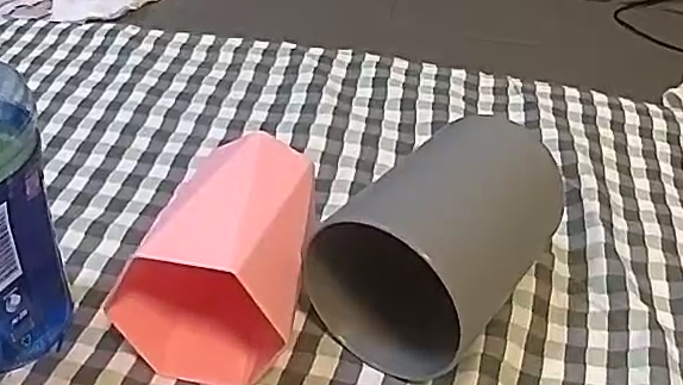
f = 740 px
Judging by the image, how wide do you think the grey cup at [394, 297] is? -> About 0.065m.
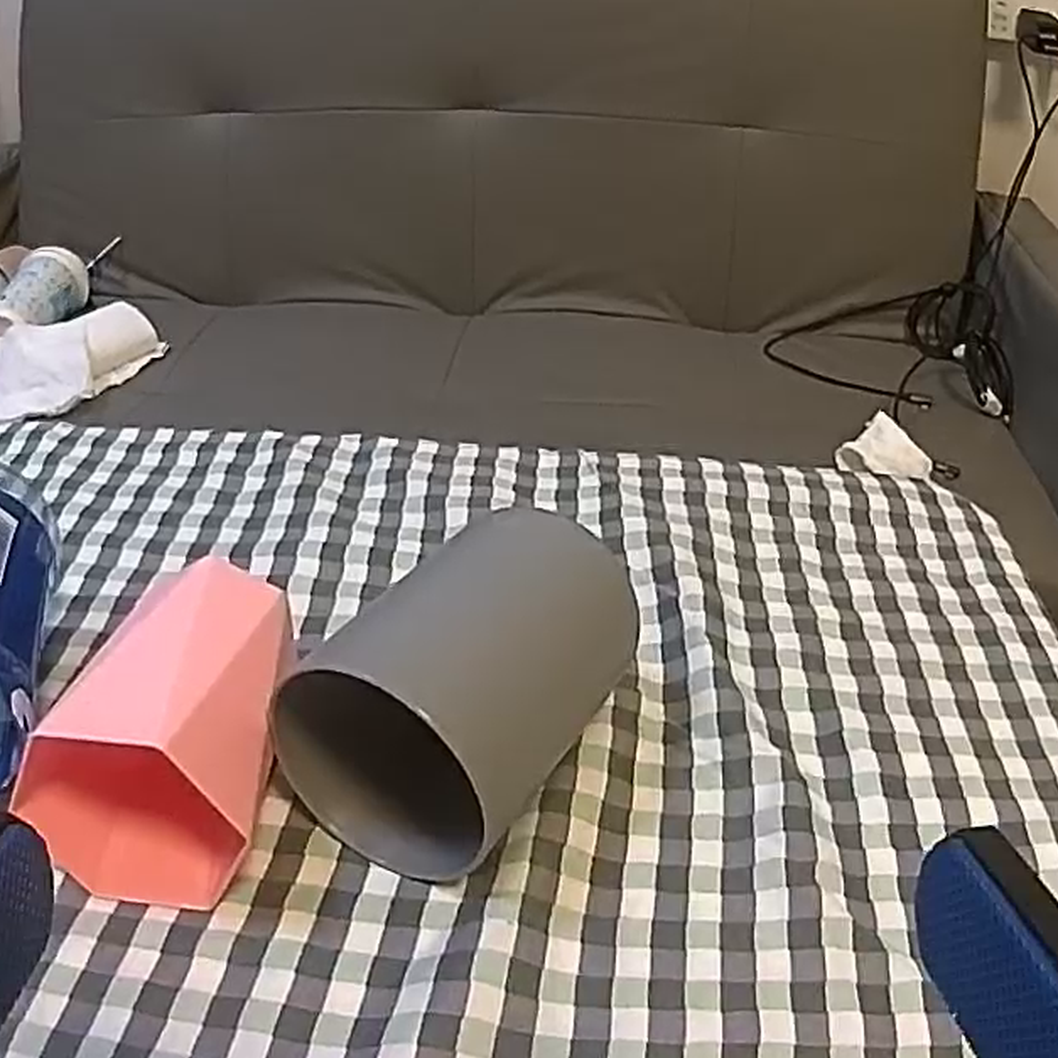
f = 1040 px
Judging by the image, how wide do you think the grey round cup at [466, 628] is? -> About 0.065m.
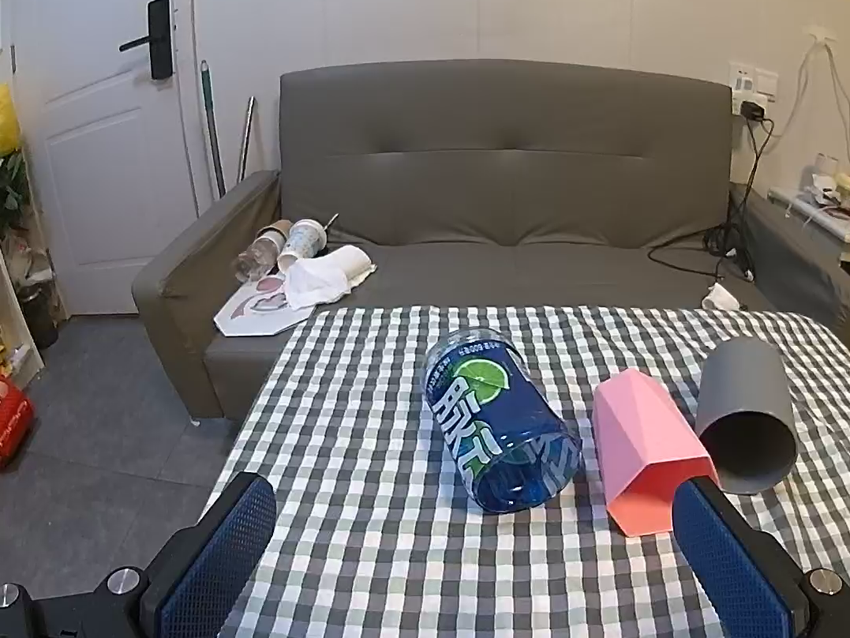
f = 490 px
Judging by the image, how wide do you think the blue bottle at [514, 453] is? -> About 0.061m.
